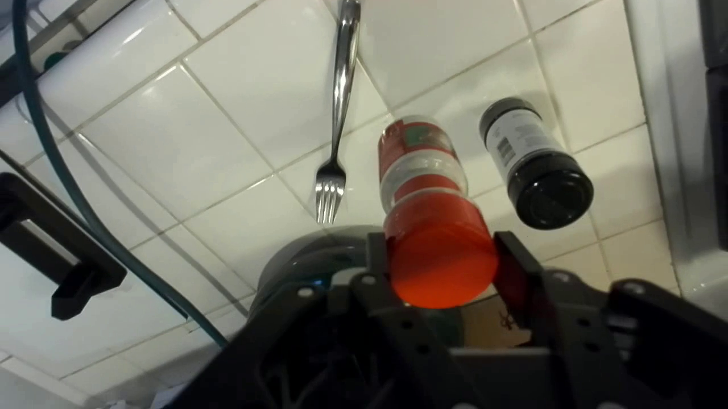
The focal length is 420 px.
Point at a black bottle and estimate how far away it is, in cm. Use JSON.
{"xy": [534, 162], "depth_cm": 24.5}
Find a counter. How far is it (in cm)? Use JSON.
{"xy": [256, 67], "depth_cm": 29.9}
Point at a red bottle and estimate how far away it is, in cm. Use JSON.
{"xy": [426, 170], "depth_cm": 18.6}
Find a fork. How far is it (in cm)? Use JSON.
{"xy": [341, 96], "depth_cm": 30.4}
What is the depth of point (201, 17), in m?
0.278
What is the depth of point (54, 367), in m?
0.524
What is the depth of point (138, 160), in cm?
34.7
